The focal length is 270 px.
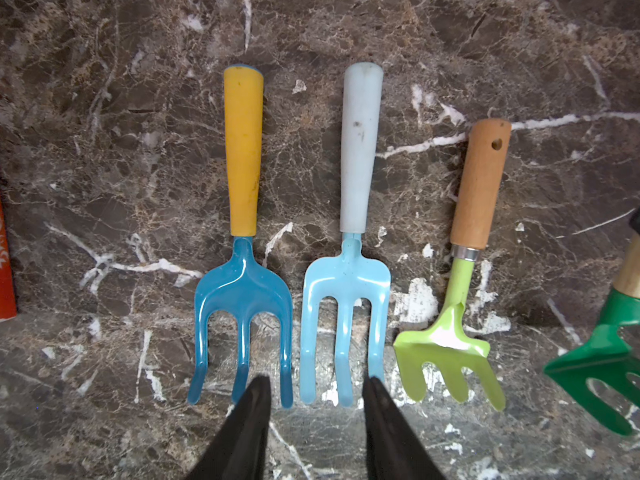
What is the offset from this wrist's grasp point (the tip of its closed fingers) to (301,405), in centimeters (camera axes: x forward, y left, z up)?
(11.4, 1.3, -7.0)

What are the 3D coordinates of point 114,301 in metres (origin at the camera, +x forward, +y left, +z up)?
(0.198, 0.153, -0.043)

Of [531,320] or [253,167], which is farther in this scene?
[531,320]

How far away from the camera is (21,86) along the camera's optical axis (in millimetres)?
184

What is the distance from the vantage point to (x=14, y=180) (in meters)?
0.188

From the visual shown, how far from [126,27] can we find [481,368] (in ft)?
1.107

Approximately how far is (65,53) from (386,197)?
243 mm

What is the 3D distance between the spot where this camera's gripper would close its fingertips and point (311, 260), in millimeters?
111

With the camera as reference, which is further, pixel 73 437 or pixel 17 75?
pixel 73 437

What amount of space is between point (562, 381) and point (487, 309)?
0.182ft

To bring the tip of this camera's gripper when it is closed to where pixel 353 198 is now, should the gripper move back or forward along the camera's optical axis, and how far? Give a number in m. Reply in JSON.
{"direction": "forward", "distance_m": 0.083}

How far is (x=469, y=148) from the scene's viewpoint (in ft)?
0.604

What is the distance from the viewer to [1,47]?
0.181m

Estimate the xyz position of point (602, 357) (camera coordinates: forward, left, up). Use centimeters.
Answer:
(15.6, -16.0, -6.3)

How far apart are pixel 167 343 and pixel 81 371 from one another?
0.069 m

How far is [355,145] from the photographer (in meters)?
0.173

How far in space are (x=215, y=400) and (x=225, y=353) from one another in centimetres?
3.6

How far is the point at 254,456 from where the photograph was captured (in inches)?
3.09

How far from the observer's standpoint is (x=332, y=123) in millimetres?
193

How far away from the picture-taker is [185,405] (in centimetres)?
20.6

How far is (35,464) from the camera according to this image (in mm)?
206

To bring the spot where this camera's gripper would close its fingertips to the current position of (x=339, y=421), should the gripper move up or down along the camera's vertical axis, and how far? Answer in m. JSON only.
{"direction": "down", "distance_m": 0.083}

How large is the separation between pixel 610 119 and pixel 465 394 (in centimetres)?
21.3

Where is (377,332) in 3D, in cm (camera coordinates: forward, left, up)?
(20.0, -4.2, -6.4)
